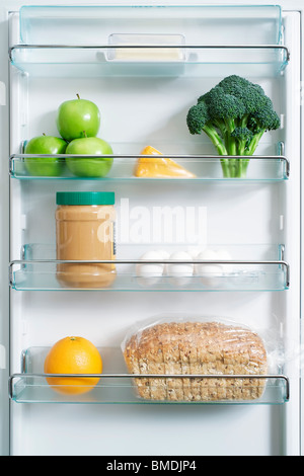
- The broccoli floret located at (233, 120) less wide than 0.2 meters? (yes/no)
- yes
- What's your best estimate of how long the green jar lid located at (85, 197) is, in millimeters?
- about 88 millimeters
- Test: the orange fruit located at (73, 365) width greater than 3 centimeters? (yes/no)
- yes
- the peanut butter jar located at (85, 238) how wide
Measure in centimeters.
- about 9 centimeters
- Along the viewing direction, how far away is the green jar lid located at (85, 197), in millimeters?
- about 1098 millimeters
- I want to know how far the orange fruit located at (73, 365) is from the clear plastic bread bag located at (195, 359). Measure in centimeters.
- about 18 centimeters
